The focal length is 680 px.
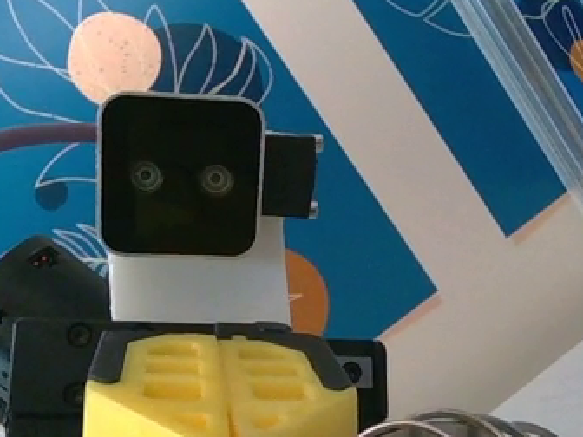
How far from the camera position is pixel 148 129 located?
0.17 meters

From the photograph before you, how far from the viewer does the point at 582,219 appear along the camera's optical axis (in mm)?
864

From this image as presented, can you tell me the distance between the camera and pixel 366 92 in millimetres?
805

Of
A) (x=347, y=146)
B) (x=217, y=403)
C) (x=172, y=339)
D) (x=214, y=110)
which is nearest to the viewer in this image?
(x=217, y=403)

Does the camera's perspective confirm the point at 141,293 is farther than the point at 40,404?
Yes

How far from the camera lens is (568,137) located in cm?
83.5

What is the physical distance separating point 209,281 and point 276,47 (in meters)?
0.63

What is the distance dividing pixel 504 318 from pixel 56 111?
579 mm

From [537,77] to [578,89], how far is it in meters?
0.05

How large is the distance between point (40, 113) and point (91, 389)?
2.217ft

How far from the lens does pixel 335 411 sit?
0.391ft

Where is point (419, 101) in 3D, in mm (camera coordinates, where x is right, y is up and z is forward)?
(149, 136, 818)

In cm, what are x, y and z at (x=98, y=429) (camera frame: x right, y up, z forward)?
(-3.3, -3.6, 11.2)

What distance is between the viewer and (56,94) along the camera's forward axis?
2.412 ft

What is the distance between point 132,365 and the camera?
0.429ft

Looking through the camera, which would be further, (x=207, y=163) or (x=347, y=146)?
(x=347, y=146)

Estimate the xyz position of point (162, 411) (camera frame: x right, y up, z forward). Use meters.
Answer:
(-0.021, -0.032, 0.108)

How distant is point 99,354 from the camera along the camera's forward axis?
0.14 meters

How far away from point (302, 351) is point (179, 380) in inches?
1.39

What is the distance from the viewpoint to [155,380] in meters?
0.12

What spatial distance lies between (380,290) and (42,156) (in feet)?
1.35

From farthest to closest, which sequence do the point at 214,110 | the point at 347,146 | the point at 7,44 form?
the point at 347,146, the point at 7,44, the point at 214,110

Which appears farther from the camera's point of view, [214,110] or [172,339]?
[214,110]
